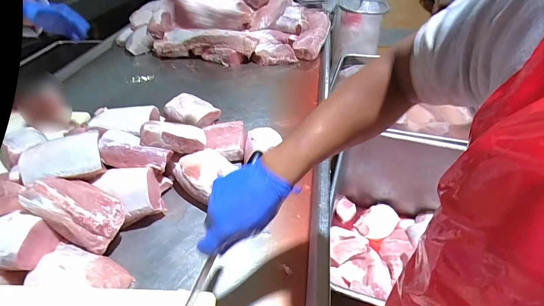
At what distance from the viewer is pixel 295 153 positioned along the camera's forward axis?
39.3cm

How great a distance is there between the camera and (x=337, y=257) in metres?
1.150

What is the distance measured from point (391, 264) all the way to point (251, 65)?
1.007 meters

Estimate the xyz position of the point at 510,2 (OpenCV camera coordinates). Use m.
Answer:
(0.166, -0.104, 0.221)

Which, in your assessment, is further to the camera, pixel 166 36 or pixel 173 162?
pixel 166 36

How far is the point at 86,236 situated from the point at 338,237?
3.011ft

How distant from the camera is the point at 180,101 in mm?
1049

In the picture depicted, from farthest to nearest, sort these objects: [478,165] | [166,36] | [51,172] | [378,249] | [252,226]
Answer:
[166,36]
[378,249]
[51,172]
[252,226]
[478,165]

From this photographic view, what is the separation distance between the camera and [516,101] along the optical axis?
7.47 inches

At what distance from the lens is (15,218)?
2.036 feet

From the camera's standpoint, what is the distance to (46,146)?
71.6 centimetres

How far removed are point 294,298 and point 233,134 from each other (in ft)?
1.577

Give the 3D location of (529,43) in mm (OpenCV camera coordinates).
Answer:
(160, -68, 198)

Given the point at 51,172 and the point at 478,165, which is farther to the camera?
the point at 51,172

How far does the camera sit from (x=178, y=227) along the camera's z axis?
0.731 m

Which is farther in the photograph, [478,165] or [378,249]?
[378,249]

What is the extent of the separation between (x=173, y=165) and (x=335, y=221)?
82.6 cm

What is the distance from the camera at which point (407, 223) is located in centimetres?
134.3

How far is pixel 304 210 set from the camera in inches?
29.87

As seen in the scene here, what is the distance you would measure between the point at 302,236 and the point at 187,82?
1072mm

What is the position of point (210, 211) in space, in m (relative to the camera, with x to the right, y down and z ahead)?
(-0.077, 0.074, 0.401)

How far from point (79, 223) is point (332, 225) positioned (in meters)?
1.006

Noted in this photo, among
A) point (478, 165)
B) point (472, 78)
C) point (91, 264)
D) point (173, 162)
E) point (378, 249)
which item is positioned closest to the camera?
point (478, 165)
